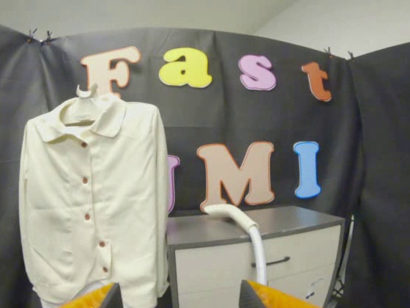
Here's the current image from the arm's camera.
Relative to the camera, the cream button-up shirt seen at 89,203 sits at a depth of 0.519m.
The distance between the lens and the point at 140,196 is 0.547m.
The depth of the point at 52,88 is 0.847m.
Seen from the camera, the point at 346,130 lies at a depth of 1.158m.
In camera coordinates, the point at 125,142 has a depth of 0.568m.
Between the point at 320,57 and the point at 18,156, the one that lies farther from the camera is the point at 320,57.
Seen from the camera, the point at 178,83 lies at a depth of 0.987m.
